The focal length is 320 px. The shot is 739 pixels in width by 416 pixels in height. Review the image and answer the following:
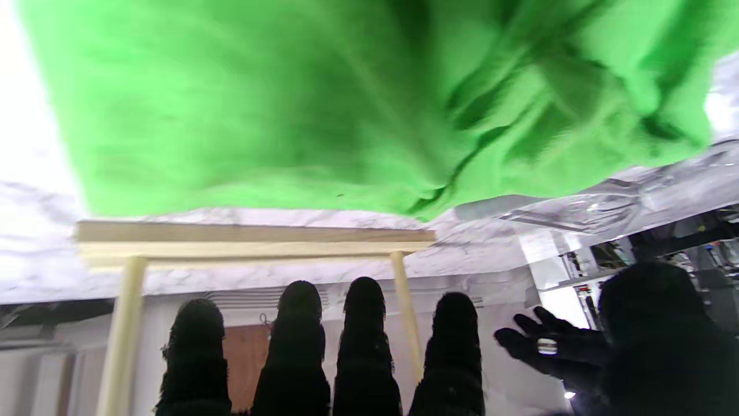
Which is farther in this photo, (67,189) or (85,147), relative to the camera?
(67,189)

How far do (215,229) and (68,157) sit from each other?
4.57 inches

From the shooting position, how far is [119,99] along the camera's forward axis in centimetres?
11.7

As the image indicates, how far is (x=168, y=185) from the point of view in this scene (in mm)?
168

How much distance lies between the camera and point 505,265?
33.47 inches

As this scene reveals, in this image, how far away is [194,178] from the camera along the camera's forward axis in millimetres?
169

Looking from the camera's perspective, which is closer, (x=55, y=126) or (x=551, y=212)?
(x=55, y=126)

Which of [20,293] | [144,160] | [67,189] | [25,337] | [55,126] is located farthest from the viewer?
[25,337]

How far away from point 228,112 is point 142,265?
0.573ft

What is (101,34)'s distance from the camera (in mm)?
94

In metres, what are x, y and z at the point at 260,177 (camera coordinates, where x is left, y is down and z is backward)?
(0.058, -0.021, -0.183)

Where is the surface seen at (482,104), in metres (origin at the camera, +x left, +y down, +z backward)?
(-0.061, -0.054, -0.157)

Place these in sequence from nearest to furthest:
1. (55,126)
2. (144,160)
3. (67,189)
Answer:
(55,126)
(144,160)
(67,189)

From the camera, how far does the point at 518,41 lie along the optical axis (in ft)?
0.43

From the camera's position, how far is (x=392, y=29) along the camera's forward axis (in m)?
0.12

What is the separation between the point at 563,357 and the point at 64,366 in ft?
1.86

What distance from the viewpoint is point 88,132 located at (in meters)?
0.13

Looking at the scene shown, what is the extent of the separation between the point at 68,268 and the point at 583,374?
494 mm

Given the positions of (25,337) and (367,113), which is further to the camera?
(25,337)

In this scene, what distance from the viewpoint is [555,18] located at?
12.2 cm

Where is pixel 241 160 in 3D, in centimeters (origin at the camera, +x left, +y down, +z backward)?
(6.3, -2.7, -16.7)

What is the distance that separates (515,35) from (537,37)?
11 mm

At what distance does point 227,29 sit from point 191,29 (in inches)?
0.42
